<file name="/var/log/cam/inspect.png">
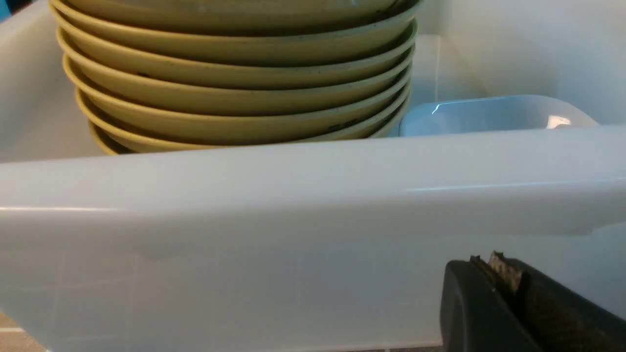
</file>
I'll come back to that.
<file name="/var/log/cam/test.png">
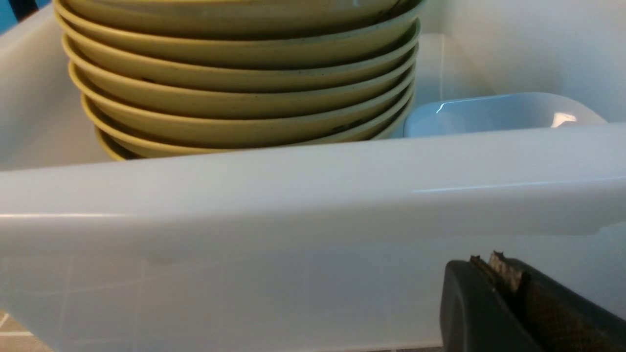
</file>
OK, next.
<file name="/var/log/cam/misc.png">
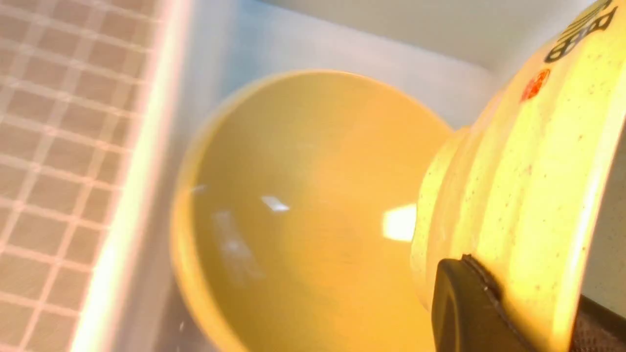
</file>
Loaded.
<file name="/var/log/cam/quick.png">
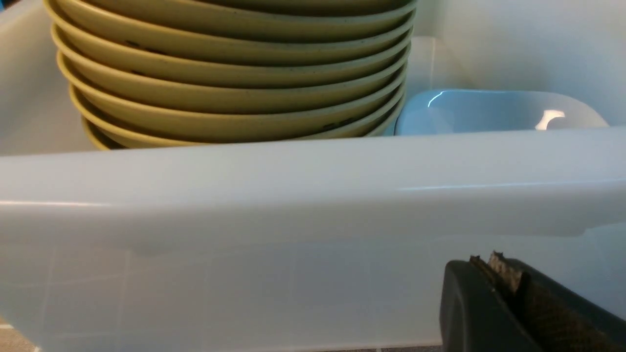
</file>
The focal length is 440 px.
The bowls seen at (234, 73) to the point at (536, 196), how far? Roughly 12.6 centimetres
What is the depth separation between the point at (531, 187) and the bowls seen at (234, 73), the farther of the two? Roughly 7.2 centimetres
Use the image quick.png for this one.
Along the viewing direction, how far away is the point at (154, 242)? Roughly 12.3 centimetres
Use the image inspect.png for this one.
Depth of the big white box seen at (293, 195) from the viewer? Roughly 11.4 centimetres
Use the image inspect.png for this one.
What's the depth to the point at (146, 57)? Roughly 18.7 centimetres
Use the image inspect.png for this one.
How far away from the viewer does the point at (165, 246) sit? Roughly 12.4 centimetres
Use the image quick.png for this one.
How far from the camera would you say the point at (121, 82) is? Roughly 19.8 centimetres
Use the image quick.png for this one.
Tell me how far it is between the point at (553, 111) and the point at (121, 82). Roughly 24.7 centimetres
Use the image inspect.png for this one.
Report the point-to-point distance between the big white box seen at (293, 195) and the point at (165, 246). Roughly 4.0 centimetres
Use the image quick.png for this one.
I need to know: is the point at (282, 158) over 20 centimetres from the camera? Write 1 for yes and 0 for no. 0
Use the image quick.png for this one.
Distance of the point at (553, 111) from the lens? Roughly 27.6 centimetres
